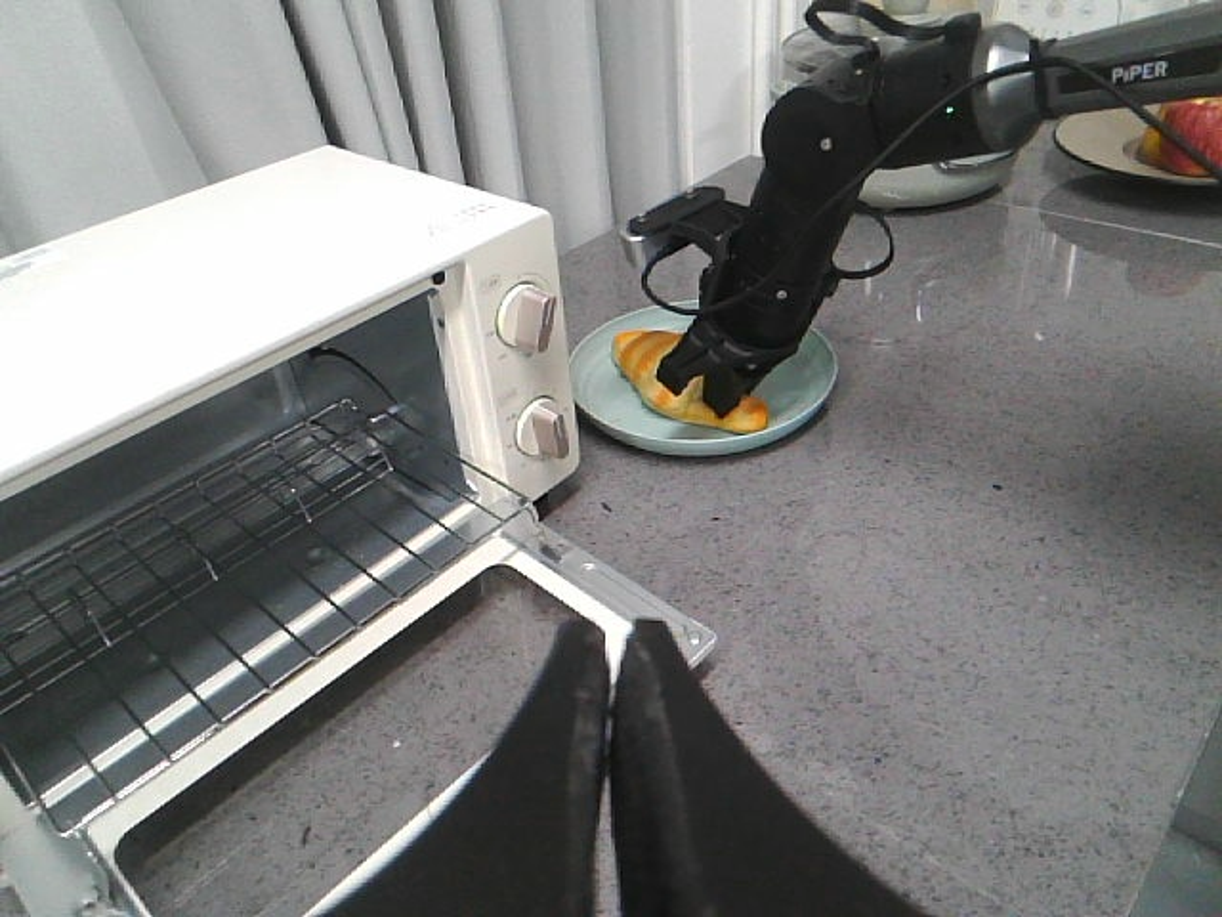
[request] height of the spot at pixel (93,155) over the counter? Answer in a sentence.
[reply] Measured up from the counter, the spot at pixel (93,155) is at 8.3 in.
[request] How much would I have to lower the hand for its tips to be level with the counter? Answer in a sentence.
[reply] The fingertips are 11.7 in off the counter.
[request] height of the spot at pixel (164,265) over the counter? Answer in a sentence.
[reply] The spot at pixel (164,265) is 7.9 in above the counter.
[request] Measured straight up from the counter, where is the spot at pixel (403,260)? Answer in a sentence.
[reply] The spot at pixel (403,260) is 7.9 in above the counter.
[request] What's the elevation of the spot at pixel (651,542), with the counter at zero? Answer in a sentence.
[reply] Relative to the counter, the height of the spot at pixel (651,542) is 0.0 in.
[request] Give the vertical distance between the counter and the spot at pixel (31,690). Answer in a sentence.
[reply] Relative to the counter, the height of the spot at pixel (31,690) is 1.4 in.
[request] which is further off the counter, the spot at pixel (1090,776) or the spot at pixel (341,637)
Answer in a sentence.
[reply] Of the spot at pixel (1090,776) and the spot at pixel (341,637), the spot at pixel (341,637) is higher.
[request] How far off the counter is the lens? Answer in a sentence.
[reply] The camera is 15.4 in above the counter.
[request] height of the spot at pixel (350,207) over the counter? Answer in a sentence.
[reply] Measured up from the counter, the spot at pixel (350,207) is at 7.9 in.
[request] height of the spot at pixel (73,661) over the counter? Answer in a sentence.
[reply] Measured up from the counter, the spot at pixel (73,661) is at 1.3 in.
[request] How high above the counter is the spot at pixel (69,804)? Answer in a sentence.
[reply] The spot at pixel (69,804) is 1.7 in above the counter.
